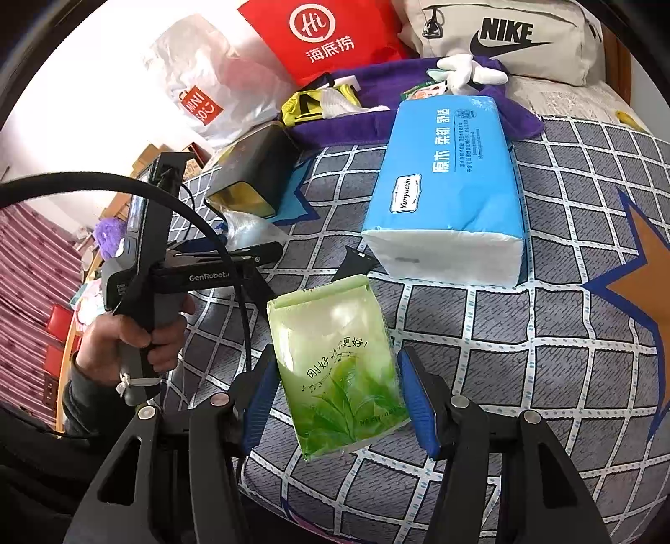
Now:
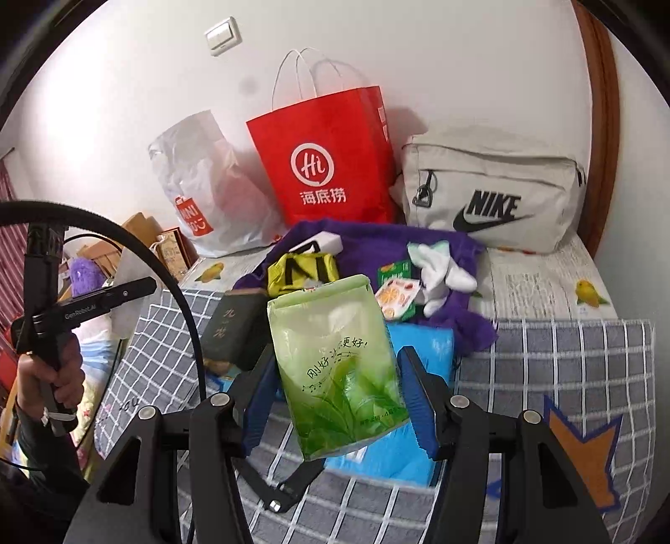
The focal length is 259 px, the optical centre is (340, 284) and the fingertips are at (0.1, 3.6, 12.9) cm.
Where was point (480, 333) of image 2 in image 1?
[525, 123]
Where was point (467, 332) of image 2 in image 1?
[511, 120]
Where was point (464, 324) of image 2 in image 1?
[505, 110]
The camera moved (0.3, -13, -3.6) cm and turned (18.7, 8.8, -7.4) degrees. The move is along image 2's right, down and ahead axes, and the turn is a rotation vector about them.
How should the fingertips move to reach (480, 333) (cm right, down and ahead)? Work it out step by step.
Match in image 1: (525, 123)
Lens distortion: too large to triangulate
Estimated depth ≈ 26.8 cm
Right of the camera ≈ 16.4 cm
Down from the camera ≈ 5.7 cm
From the fingertips = (right, down, depth) - fingertips = (16.4, 5.7, 26.8) - (0.1, 3.6, 12.9) = (16.3, 2.1, 13.9) cm
Between the fingers? no
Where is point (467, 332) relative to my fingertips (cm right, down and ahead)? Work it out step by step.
Match in image 1: (511, 120)
Lens distortion: too large to triangulate
Estimated depth ≈ 26.9 cm
Right of the camera ≈ 14.7 cm
Down from the camera ≈ 5.5 cm
From the fingertips = (right, down, depth) - fingertips = (14.7, 5.5, 26.9) - (0.1, 3.6, 12.9) = (14.6, 1.9, 14.0) cm
Between the fingers? no
